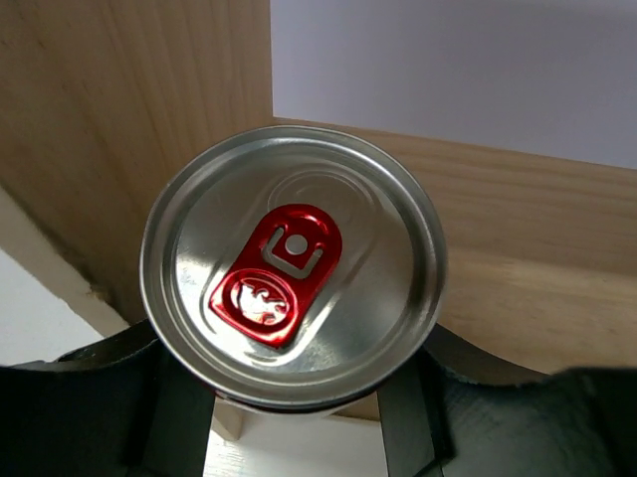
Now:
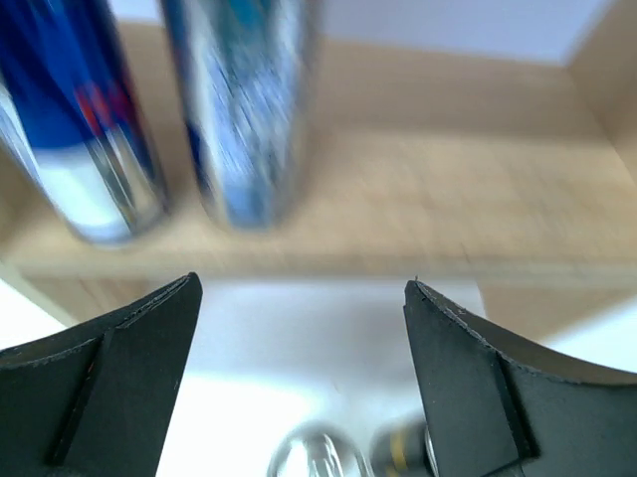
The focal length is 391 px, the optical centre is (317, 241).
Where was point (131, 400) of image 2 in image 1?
on the gripper
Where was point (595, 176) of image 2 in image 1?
out of view
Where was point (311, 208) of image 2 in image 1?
hidden
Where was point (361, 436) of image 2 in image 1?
out of view
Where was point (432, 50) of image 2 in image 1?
[609, 171]
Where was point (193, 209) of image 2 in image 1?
hidden
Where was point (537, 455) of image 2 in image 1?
on the gripper
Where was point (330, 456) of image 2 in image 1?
out of view
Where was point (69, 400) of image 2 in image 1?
on the gripper
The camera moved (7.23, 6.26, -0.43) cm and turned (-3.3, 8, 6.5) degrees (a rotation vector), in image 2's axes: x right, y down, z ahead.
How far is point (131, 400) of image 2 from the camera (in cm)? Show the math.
Same point in image 1: it moves with the camera, so can't triangulate
Estimated depth ≈ 9.6 cm
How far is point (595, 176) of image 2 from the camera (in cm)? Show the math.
Same point in image 1: out of view, so can't triangulate
Estimated depth ≈ 25.8 cm
